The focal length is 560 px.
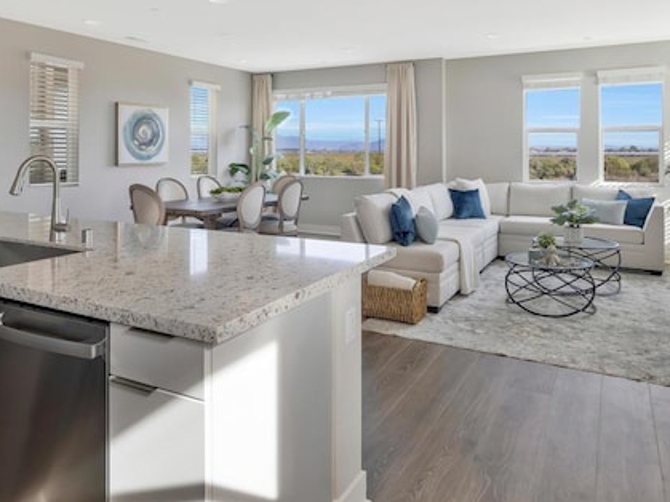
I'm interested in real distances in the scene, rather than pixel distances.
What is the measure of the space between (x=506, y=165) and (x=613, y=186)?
1.38m

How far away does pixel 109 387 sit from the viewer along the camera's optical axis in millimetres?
1357

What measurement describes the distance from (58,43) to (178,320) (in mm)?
6180

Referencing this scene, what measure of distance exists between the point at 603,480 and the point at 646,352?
173 cm

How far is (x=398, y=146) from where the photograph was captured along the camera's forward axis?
8.15m

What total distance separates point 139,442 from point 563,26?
19.7 feet

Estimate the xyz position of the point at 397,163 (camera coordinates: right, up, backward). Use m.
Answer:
(0.92, 1.28, -8.21)

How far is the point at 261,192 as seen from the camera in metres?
5.82

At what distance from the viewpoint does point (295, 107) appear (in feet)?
30.2

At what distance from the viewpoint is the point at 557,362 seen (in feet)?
11.2

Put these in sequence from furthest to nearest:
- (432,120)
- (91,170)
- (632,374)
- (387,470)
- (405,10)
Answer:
1. (432,120)
2. (91,170)
3. (405,10)
4. (632,374)
5. (387,470)

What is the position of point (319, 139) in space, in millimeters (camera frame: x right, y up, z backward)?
(-250, 1799, -9107)

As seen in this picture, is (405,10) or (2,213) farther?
(405,10)

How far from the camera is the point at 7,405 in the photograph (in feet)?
5.22

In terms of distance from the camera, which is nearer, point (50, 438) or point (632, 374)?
point (50, 438)

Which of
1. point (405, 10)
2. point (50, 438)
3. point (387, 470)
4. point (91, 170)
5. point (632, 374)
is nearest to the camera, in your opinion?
point (50, 438)

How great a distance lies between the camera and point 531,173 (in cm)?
756

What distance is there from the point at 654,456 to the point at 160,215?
13.8 feet

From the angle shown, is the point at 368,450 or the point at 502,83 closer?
the point at 368,450

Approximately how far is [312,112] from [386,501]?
774 centimetres

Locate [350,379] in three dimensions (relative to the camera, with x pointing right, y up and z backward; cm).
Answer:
(5, -42, -185)

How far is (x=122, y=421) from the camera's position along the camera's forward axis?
4.42 ft

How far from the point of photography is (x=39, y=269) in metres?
1.69
